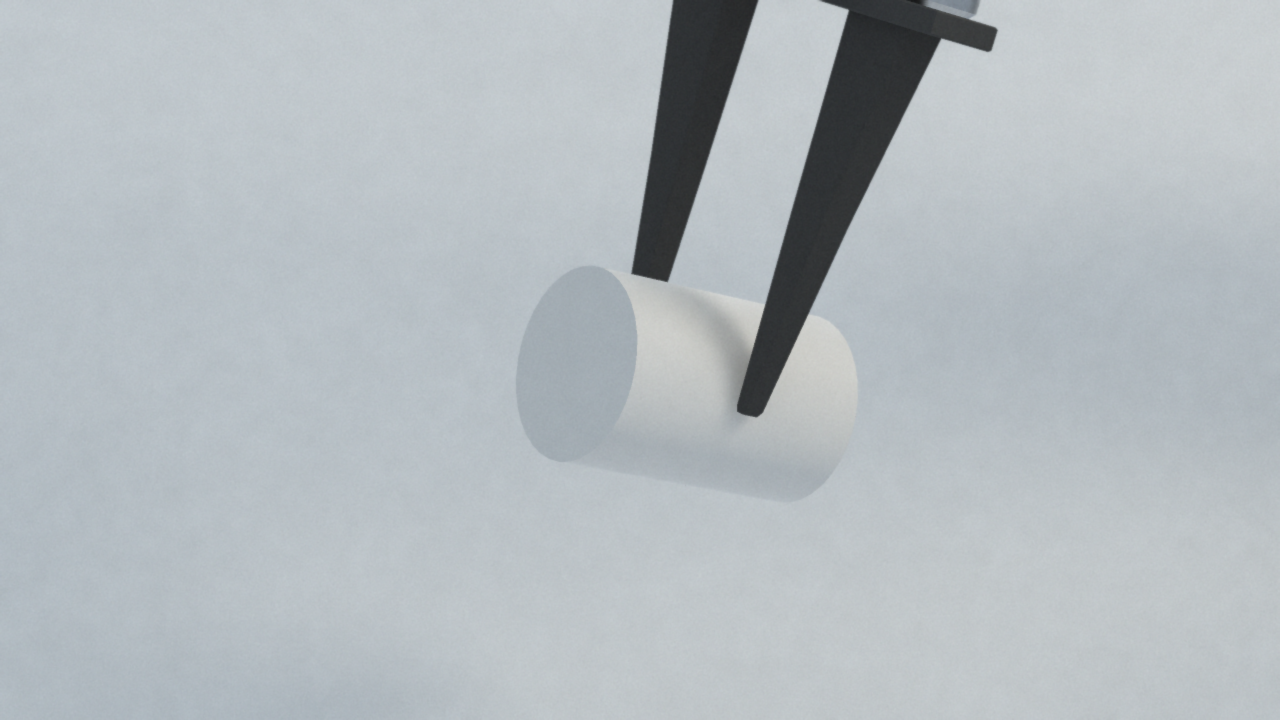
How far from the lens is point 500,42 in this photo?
4.070 feet

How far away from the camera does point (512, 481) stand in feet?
3.431

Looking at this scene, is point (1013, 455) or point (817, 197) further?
point (1013, 455)

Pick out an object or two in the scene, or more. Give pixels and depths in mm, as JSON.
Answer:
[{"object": "cylinder", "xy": [679, 388], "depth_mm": 873}]

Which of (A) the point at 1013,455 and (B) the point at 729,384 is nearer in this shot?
(B) the point at 729,384

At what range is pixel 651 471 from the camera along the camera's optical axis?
0.889 m

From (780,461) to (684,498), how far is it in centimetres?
14.2

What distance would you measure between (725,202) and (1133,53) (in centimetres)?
16.3

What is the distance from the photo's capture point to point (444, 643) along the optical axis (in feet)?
3.243

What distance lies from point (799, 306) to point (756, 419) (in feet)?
0.103

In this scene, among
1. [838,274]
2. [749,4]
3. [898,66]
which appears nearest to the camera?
[898,66]

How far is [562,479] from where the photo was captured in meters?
1.046

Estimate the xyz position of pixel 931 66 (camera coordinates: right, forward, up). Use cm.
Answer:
(9.6, 122.6, 9.7)

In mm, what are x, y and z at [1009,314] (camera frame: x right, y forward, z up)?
(111, 1110, 14)

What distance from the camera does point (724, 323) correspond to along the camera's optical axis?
887 mm

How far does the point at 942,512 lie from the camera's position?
3.389 ft

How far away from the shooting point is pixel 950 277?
3.696ft

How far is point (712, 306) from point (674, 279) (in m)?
0.237
